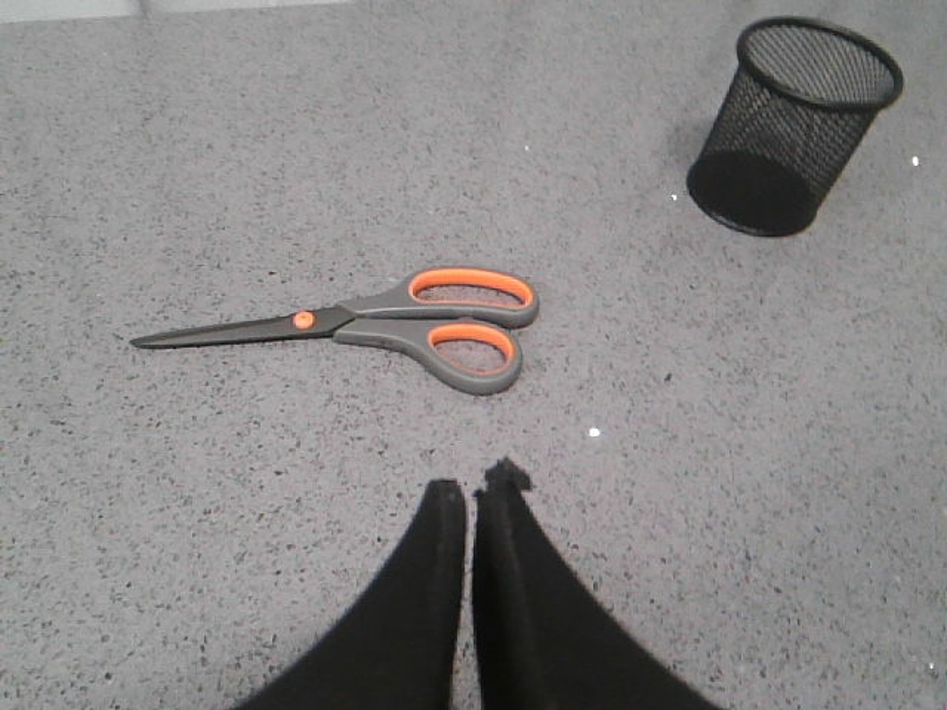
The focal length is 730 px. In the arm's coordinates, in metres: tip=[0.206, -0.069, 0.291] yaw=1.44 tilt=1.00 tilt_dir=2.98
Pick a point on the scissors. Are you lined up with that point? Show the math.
Scissors: at (409, 324)
Where the gripper would land, going straight down: below the picture
Gap right in the picture ≈ -0.017 m
Gap up in the picture ≈ 0.176 m
Picture right, in the arm's axes = (cos(yaw), sin(yaw)) = (cos(1.44), sin(1.44)) = (0.130, 0.991)
Picture up, in the arm's axes = (-sin(yaw), cos(yaw)) = (-0.991, 0.130)
Move = gap right × picture right + gap up × picture up = -0.017 × (0.130, 0.991) + 0.176 × (-0.991, 0.130) = (-0.177, 0.006) m
Target = tip + move = (0.206, -0.069) + (-0.177, 0.006) = (0.029, -0.063) m
Length of the move = √((-0.177)² + 0.006²) = 0.177 m
Lined up (within 0.02 m)? 0.177 ≥ 0.02, so no
